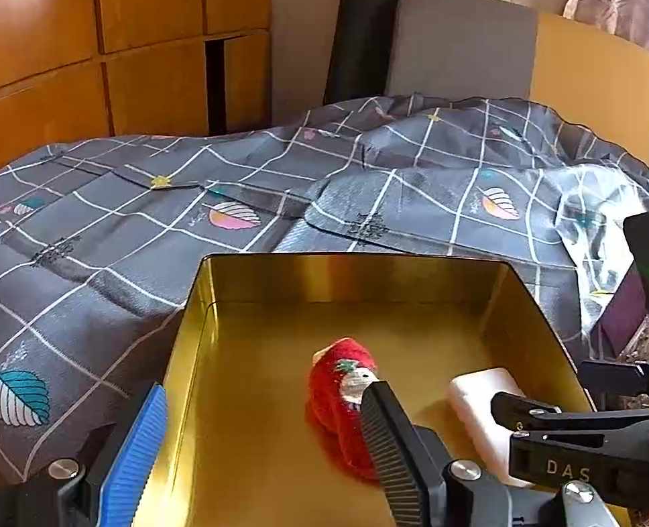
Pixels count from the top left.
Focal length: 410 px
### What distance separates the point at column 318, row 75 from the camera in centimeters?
~138.5 cm

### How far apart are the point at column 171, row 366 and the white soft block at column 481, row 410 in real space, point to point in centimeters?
~21.4 cm

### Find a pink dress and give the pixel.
I can't spot any pink dress.

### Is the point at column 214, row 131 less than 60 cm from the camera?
No

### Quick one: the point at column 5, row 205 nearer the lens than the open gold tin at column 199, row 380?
No

